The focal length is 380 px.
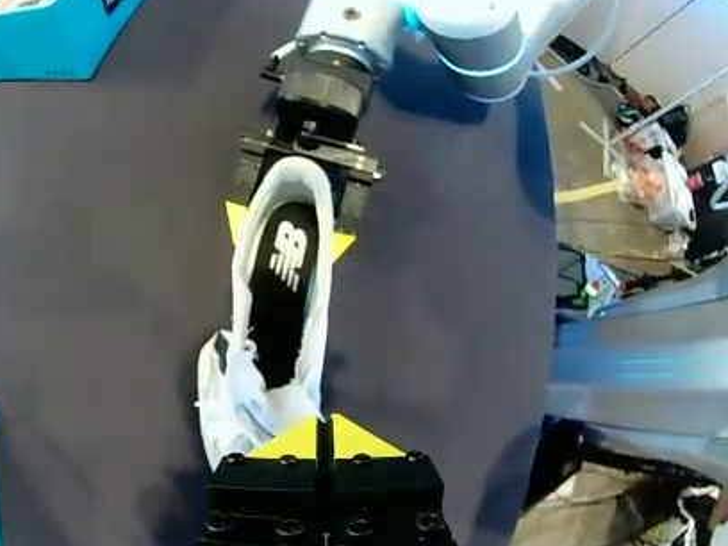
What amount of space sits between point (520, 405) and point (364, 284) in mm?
243

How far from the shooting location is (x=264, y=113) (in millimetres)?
389

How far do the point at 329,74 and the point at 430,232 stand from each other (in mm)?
210

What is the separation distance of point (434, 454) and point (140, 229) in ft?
1.271

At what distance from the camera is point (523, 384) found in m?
0.417

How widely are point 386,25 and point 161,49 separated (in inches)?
11.48

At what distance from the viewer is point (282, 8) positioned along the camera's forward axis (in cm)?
42.8

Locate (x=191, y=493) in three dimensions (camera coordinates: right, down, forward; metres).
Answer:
(-0.163, 0.217, 0.295)

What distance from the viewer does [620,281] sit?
1.024m

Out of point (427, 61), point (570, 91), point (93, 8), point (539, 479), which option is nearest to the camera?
point (93, 8)

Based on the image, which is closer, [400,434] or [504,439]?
[400,434]

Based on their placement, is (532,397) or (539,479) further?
(539,479)

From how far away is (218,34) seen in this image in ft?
1.290

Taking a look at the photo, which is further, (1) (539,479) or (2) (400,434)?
(1) (539,479)

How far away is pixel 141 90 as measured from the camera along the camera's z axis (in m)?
0.352

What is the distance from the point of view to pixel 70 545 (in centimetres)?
23.4

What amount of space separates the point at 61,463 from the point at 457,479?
43.1 centimetres

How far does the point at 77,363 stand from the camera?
11.22 inches

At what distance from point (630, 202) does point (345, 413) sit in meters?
2.126

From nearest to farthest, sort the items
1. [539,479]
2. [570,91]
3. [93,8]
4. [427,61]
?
[93,8] < [427,61] < [539,479] < [570,91]

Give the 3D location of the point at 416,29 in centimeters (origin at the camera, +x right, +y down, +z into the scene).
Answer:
(6.3, -26.4, 34.7)

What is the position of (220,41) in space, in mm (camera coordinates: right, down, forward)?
(-176, -297, 392)

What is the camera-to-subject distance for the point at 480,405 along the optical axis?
39.6 cm
